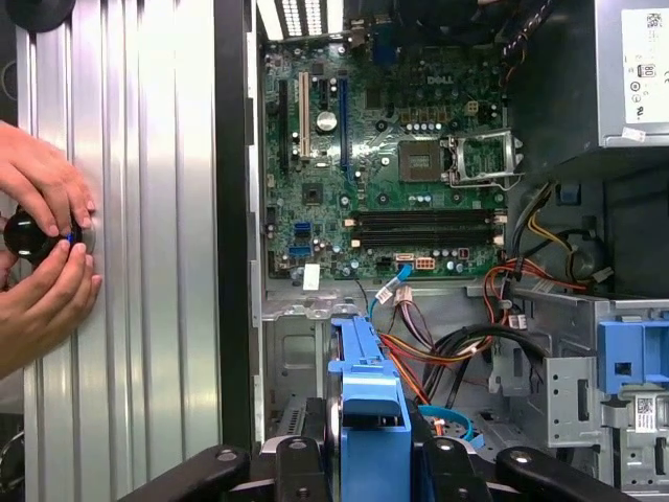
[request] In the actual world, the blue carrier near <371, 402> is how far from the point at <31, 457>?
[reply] ~499 mm
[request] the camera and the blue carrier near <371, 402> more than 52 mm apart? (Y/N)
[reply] Y
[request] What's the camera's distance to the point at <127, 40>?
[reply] ~444 mm
